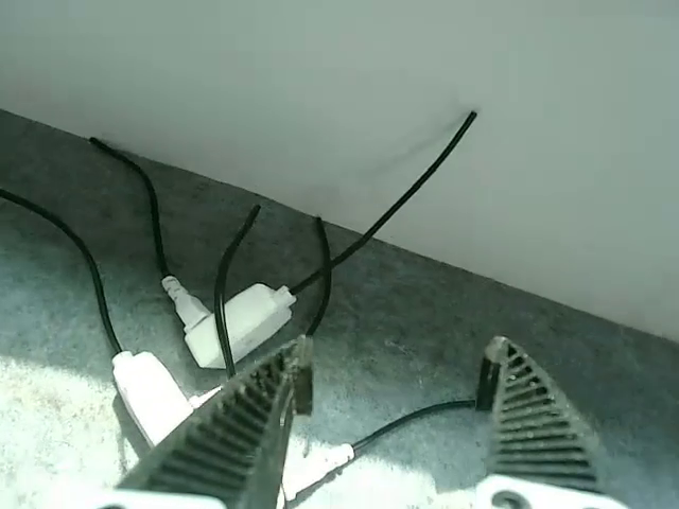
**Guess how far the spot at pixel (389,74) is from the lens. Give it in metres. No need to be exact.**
0.23 metres

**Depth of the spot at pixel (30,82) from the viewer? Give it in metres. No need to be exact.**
0.29 metres

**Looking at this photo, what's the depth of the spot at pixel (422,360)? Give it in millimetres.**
299 millimetres

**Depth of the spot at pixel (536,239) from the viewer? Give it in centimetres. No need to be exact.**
31 centimetres

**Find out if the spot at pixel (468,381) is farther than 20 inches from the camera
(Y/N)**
N

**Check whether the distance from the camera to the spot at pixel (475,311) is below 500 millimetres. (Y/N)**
Y

